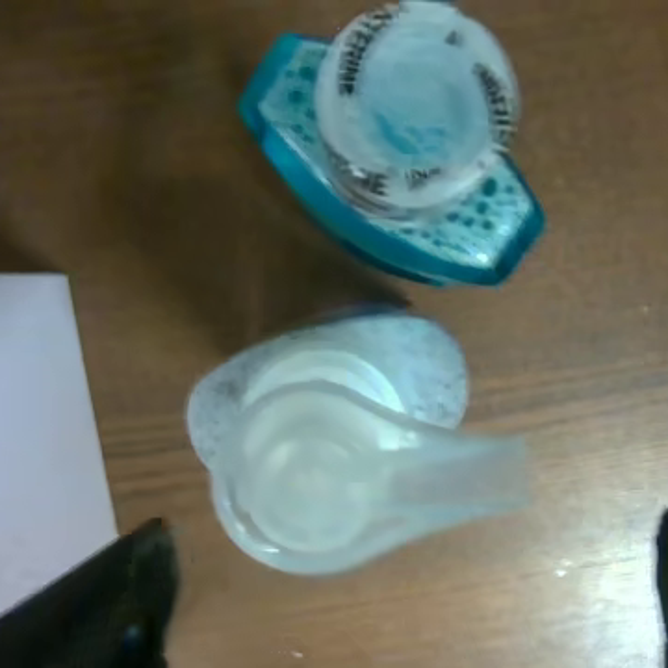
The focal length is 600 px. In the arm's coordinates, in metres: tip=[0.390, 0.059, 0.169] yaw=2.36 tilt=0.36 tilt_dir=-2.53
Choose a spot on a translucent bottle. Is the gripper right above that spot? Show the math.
Translucent bottle: pixel (334, 455)
Spot straight below the gripper: (388, 524)
Error right in the picture ≈ -0.009 m
Error up in the picture ≈ 0.011 m
Picture right, in the arm's axes = (cos(yaw), sin(yaw)) = (cos(2.36), sin(2.36)) = (-0.710, 0.704)
Picture up, in the arm's axes = (-sin(yaw), cos(yaw)) = (-0.704, -0.710)
Move = error right · picture right + error up · picture up = -0.009 · (-0.710, 0.704) + 0.011 · (-0.704, -0.710) = (-0.001, -0.014) m
Goal = tip + move = (0.390, 0.059) + (-0.001, -0.014) = (0.389, 0.045) m
Distance to move = √((-0.001)² + (-0.014)²) = 0.014 m
Lined up (within 0.02 m)? 0.014 < 0.02, so yes
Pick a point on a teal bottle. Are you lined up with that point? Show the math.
Teal bottle: pixel (403, 138)
Spot straight below the gripper: (388, 524)
Error right in the picture ≈ 0.002 m
Error up in the picture ≈ 0.064 m
Picture right, in the arm's axes = (cos(yaw), sin(yaw)) = (cos(2.36), sin(2.36)) = (-0.710, 0.704)
Picture up, in the arm's axes = (-sin(yaw), cos(yaw)) = (-0.704, -0.710)
Move = error right · picture right + error up · picture up = 0.002 · (-0.710, 0.704) + 0.064 · (-0.704, -0.710) = (-0.046, -0.044) m
Goal = tip + move = (0.390, 0.059) + (-0.046, -0.044) = (0.344, 0.015) m
Distance to move = √((-0.046)² + (-0.044)²) = 0.064 m
Lined up (within 0.02 m)? 0.064 ≥ 0.02, so no
